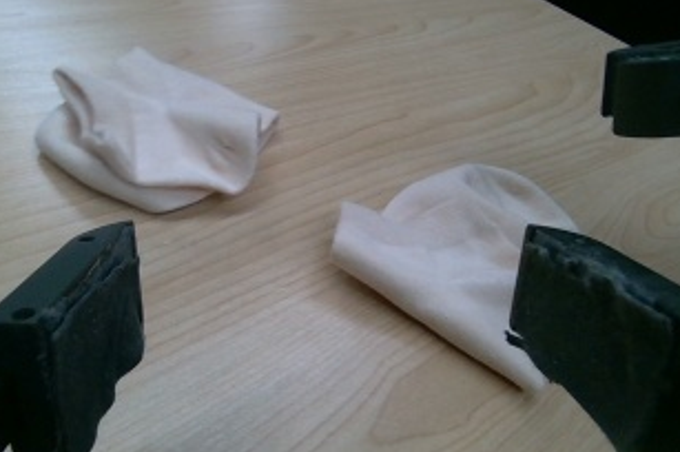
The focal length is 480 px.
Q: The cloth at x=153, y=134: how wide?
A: About 0.088 metres, judging by the image.
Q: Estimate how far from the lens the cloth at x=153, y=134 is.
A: Maybe 0.197 metres.
